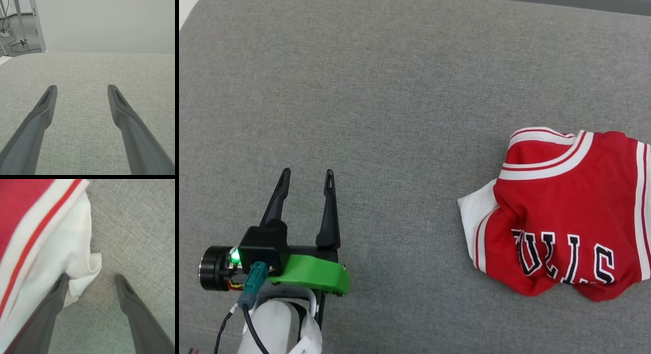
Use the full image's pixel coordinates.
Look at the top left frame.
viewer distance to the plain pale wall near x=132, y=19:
0.527m.
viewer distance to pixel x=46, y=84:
0.268m.
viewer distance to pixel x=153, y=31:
0.547m.
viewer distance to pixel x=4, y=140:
0.180m.
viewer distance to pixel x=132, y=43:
0.592m.
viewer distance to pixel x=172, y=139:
0.178m.
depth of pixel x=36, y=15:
0.559m.
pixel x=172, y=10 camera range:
0.488m.
